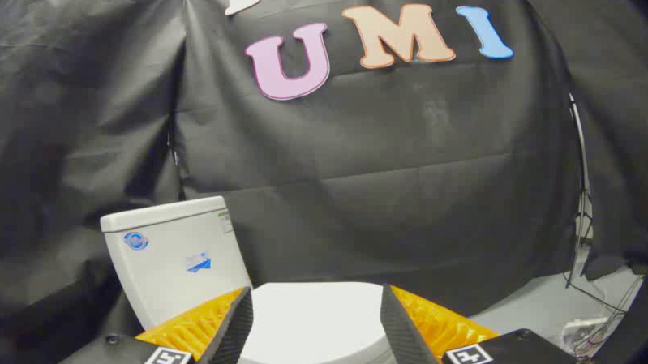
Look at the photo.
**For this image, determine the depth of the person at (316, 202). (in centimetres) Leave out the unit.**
not found

**Can you measure the surface at (149, 141) to the black cloth wall at (413, 164) in centimetres? Leave out the unit.**
88.2

